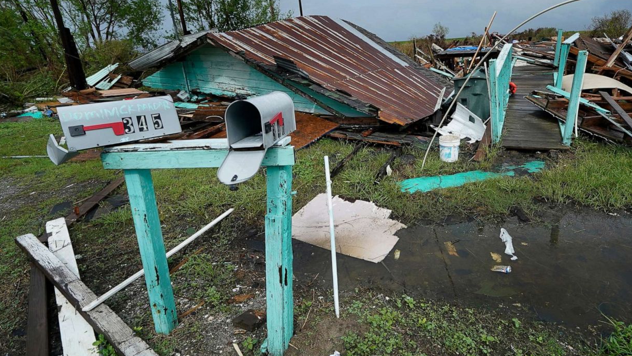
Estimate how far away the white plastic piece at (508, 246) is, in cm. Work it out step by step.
Endpoints: (502, 228), (513, 260)
True span ≈ 39.7 cm
Span in pixels = √((513 − 502)² + (260 − 228)²) = 34 px
Focal length ≈ 330 px
Depth = focal length × true span ÷ span in pixels = 330 × 39.7 ÷ 34 = 385.3 cm
